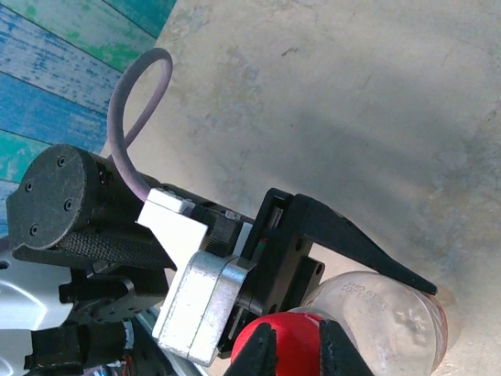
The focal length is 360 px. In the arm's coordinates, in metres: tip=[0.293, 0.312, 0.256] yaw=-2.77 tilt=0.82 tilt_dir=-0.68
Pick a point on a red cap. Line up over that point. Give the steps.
Red cap: pixel (295, 366)
Spot straight below the gripper: (311, 337)
Error right in the image ≈ -0.004 m
Error up in the image ≈ -0.007 m
Image right, in the arm's axes = (cos(yaw), sin(yaw)) = (cos(-2.77), sin(-2.77)) = (-0.932, -0.363)
Image up, in the arm's axes = (-sin(yaw), cos(yaw)) = (0.363, -0.932)
Move = error right * image right + error up * image up = -0.004 * (-0.932, -0.363) + (-0.007) * (0.363, -0.932) = (0.001, 0.008) m
Target = tip + move = (0.293, 0.312) + (0.001, 0.008) = (0.294, 0.320) m
Distance to move = sqrt(0.001^2 + 0.008^2) = 0.008 m
Lined up to begin with (within 0.02 m)? 0.008 < 0.02, so yes
